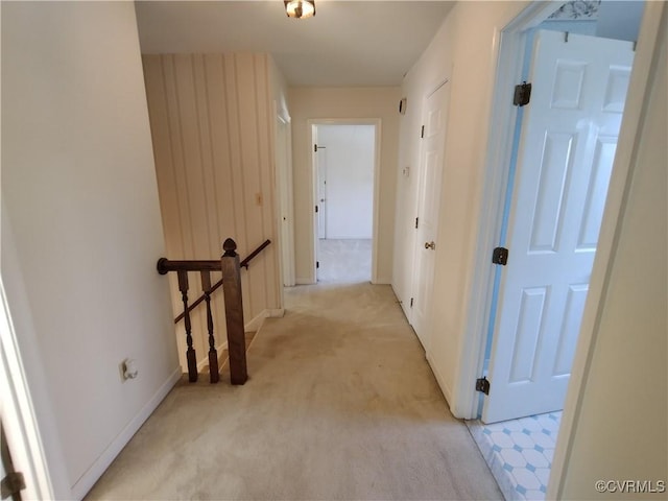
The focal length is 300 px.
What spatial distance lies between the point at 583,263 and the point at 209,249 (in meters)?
2.83

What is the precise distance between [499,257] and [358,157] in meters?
5.32

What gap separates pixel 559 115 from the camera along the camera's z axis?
4.32 feet

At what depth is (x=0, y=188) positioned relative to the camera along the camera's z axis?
93cm

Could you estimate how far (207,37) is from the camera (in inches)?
85.4

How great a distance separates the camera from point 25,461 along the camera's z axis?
107cm

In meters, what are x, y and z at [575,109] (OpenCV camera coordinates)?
(1.07, -0.62, 1.33)

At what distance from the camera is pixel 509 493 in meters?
1.29

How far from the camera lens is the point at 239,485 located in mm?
1312

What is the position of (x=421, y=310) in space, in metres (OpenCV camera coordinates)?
(0.73, 0.50, 2.52)

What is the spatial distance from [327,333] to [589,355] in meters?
2.03

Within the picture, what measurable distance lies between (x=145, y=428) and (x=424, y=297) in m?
2.01

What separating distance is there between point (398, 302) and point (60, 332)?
283 cm

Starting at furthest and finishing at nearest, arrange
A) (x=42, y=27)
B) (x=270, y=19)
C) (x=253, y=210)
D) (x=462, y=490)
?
(x=253, y=210), (x=270, y=19), (x=462, y=490), (x=42, y=27)

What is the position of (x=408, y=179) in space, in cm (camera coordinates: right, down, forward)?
(75, -72, 300)

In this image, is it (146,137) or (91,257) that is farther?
(146,137)

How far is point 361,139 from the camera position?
626cm

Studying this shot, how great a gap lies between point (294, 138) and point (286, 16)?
1.66 metres

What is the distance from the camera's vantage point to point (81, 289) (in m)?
1.24

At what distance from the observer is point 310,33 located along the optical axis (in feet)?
6.97

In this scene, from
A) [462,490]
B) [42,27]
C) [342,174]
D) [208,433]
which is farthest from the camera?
[342,174]

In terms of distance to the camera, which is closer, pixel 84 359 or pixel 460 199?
pixel 84 359

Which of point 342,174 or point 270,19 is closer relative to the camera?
point 270,19
